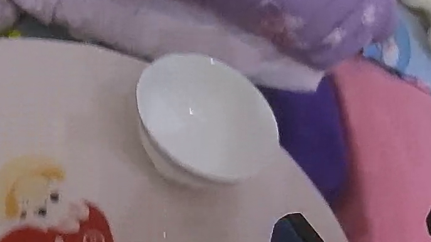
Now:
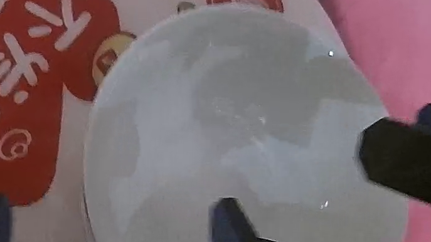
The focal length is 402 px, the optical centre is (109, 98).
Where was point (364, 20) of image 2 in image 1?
[391, 227]
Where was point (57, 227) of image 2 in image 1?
out of view
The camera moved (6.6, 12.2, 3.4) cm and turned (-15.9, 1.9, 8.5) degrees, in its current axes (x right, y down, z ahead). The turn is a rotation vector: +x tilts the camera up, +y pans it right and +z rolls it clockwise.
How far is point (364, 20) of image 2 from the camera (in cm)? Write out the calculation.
Same point in image 1: (391, 227)
Lens distortion: too large to triangulate
Depth ~ 55.4 cm
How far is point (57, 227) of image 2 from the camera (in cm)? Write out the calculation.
Same point in image 1: out of view, so can't triangulate
Depth ~ 22.2 cm
